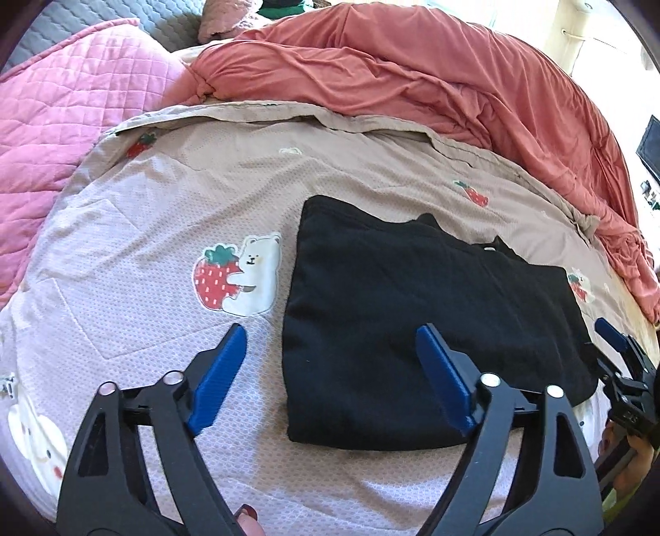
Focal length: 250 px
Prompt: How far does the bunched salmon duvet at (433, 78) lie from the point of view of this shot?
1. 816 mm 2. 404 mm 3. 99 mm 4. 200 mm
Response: 2

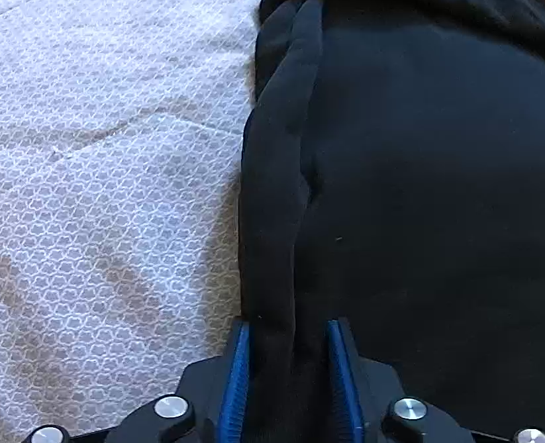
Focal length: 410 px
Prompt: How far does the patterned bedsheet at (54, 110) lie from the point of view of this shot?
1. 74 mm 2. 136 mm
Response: 2

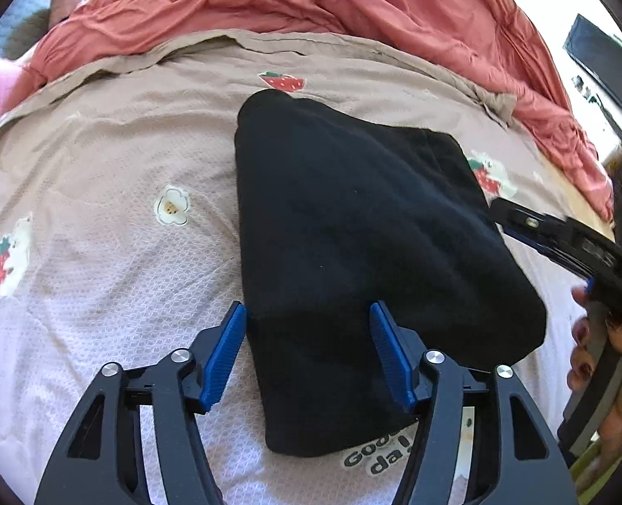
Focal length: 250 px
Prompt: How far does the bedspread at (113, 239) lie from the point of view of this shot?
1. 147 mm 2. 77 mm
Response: 1

